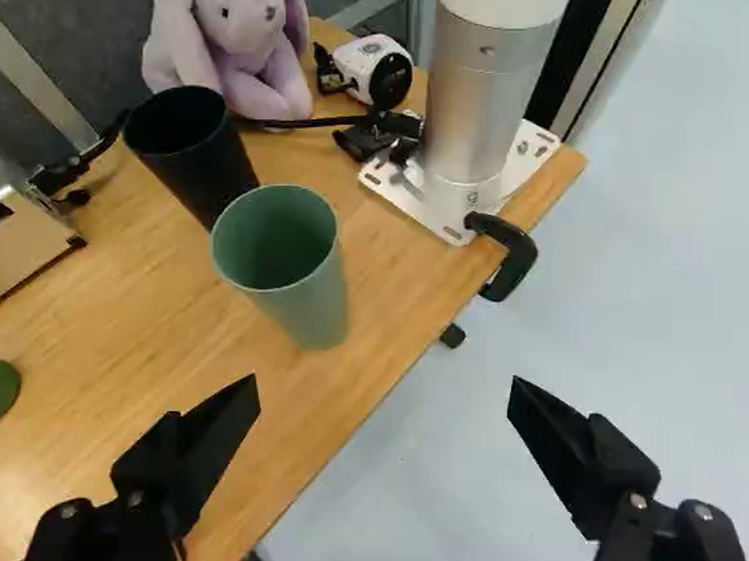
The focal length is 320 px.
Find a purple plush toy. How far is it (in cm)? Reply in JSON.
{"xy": [235, 40], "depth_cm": 38.0}
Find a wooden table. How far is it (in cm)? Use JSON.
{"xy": [122, 287], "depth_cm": 39.6}
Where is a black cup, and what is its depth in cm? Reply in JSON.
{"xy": [193, 153], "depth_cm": 25.6}
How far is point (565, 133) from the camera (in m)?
0.95
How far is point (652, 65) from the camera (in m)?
1.71
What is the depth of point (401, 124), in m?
0.43
